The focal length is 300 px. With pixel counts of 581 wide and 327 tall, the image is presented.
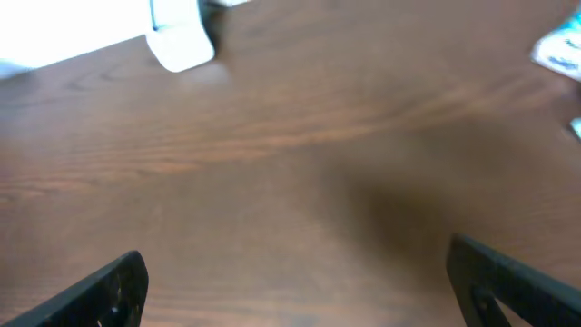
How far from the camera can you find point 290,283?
27.3 cm

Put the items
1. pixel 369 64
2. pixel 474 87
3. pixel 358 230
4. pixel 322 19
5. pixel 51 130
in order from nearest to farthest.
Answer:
pixel 358 230 < pixel 474 87 < pixel 369 64 < pixel 322 19 < pixel 51 130

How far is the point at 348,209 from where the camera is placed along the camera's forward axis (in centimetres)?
29.3

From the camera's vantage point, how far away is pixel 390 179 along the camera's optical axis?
0.295 metres

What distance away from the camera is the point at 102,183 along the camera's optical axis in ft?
1.349

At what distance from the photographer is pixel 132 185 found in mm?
392

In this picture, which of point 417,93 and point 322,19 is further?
point 322,19

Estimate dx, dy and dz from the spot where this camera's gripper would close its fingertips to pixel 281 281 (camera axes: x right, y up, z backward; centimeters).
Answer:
(-0.5, -7.7, -18.1)

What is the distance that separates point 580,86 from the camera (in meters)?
0.285

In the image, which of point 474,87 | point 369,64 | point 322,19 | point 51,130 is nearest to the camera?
point 474,87

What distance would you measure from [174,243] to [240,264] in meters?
0.087

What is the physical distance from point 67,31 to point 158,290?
1.884 ft

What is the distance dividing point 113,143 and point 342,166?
0.353 meters

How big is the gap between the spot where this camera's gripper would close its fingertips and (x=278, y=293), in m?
0.197

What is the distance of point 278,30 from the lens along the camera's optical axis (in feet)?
1.534

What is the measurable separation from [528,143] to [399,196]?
128 mm

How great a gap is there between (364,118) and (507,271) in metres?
0.282

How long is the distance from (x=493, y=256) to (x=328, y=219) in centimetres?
21.9

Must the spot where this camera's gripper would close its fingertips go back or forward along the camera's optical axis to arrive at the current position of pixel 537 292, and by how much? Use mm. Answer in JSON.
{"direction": "back", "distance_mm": 33}

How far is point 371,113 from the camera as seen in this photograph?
33.9 centimetres

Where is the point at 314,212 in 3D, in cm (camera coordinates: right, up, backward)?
(2.7, -5.1, -30.1)

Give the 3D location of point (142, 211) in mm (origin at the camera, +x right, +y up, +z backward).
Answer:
(-181, -61, -366)

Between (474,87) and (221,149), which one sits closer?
(474,87)

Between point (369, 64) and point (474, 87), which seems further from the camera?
point (369, 64)

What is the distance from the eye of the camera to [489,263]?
76mm

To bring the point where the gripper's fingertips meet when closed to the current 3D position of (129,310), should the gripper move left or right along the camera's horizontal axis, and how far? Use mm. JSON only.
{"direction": "left", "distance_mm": 46}

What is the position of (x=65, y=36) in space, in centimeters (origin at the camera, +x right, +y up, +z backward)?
(-45.4, 25.7, -59.6)
